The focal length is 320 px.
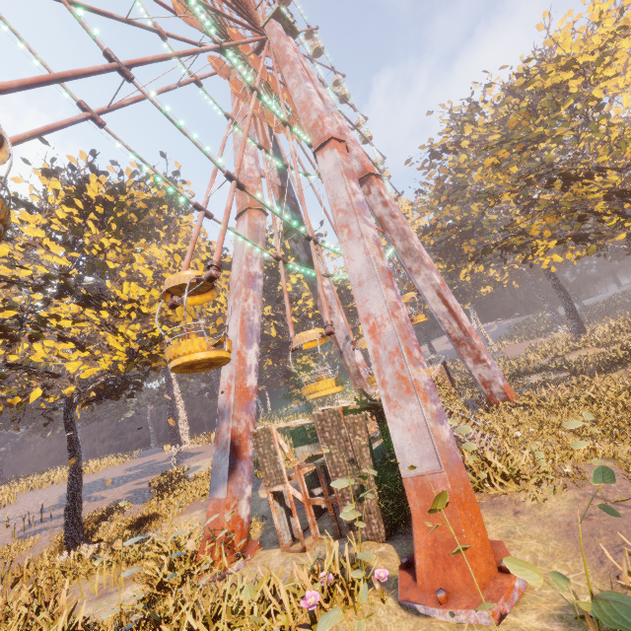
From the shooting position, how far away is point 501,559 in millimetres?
6691

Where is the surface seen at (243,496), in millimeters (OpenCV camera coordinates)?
(-2715, 6778, 11820)

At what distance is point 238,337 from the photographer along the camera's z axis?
14.3 meters

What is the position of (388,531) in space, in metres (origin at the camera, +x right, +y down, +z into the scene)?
(2.12, 6.24, 9.09)

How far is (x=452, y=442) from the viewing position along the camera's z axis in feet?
25.8

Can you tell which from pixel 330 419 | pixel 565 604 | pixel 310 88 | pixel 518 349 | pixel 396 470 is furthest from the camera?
pixel 518 349

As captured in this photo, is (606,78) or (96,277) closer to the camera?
(606,78)

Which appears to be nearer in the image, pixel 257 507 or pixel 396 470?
pixel 396 470

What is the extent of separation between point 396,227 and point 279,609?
56.8ft

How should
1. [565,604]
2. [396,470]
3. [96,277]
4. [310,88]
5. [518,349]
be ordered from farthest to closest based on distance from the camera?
1. [518,349]
2. [96,277]
3. [310,88]
4. [396,470]
5. [565,604]

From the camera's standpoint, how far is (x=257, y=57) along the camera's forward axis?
18391 mm

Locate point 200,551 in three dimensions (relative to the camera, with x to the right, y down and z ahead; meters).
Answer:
(-4.08, 8.38, 11.20)

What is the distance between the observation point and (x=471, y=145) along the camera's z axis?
3347 centimetres

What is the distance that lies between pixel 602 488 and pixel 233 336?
1350 centimetres

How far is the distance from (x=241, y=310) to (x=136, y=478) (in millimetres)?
23321

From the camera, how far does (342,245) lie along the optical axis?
11.9 meters

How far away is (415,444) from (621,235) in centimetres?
1790

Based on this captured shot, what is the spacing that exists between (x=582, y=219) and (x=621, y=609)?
1701 centimetres

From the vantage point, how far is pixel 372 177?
1822 centimetres

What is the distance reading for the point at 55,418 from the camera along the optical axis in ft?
182

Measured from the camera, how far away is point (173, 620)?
7.31 metres

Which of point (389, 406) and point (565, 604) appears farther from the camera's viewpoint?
point (389, 406)

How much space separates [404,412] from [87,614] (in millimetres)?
11854
